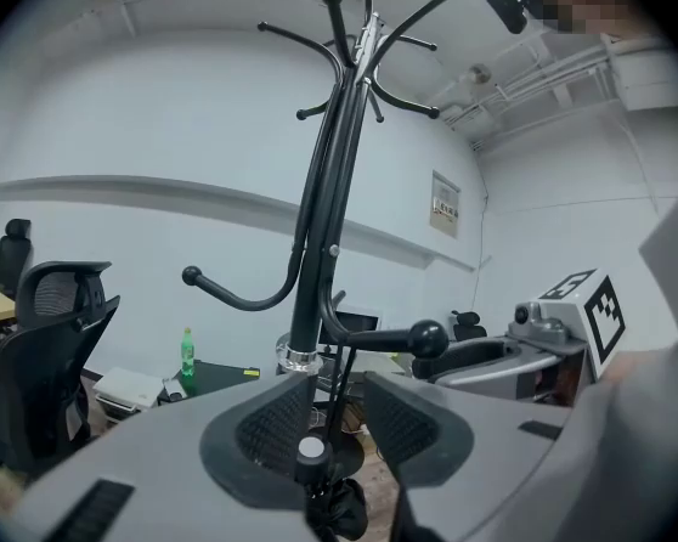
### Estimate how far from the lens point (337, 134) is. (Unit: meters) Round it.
0.19 meters

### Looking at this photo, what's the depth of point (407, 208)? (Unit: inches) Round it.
53 inches

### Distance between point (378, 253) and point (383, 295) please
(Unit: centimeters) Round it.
34 centimeters

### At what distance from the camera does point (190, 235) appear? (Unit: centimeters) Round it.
91 centimeters

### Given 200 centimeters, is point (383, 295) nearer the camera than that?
yes

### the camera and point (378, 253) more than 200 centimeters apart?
no

